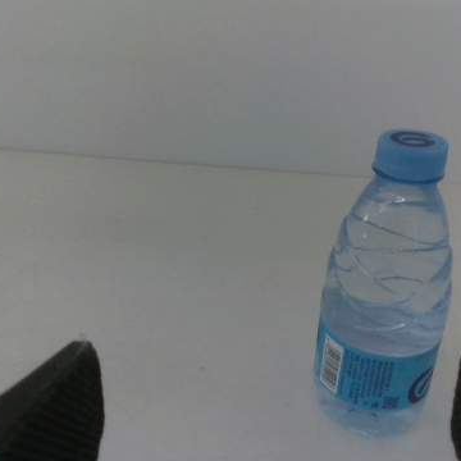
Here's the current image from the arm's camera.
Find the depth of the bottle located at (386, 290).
0.266 metres
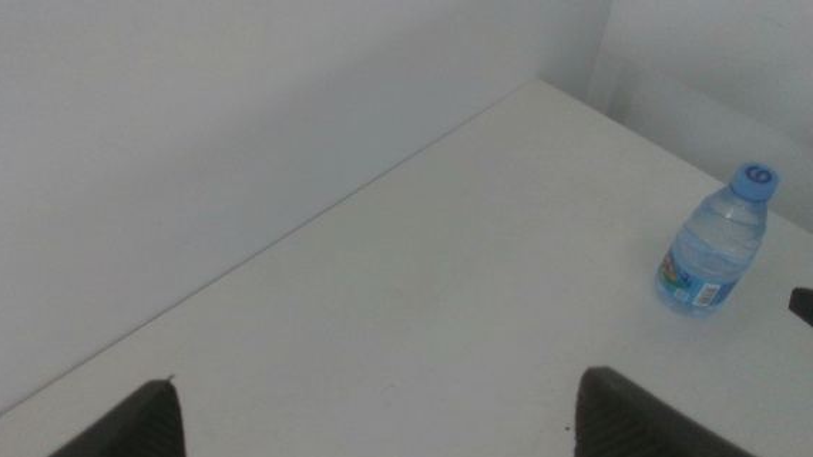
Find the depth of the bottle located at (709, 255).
0.538 metres
